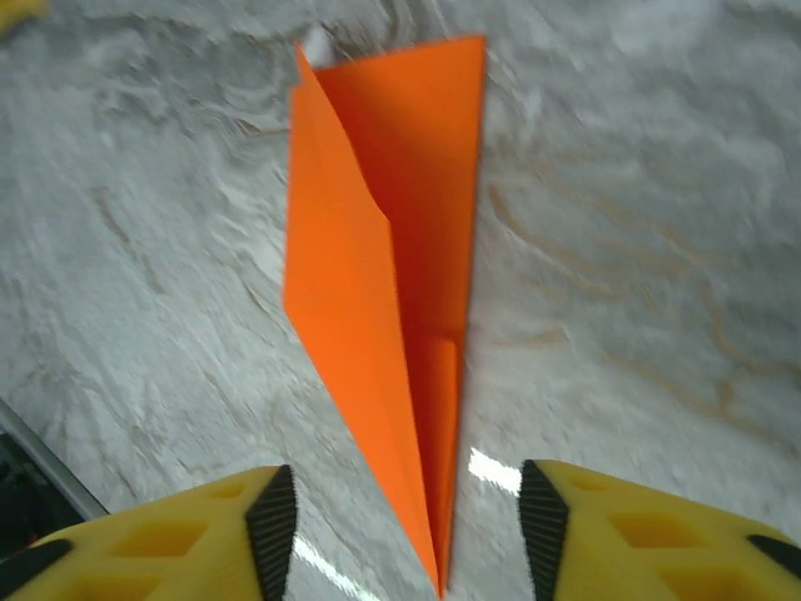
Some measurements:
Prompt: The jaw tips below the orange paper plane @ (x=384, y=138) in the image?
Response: yes

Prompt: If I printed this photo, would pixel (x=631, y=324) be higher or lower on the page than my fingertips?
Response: higher

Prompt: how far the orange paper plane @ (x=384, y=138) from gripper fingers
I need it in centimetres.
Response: 13.0

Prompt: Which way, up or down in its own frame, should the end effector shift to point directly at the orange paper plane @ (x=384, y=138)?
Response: up

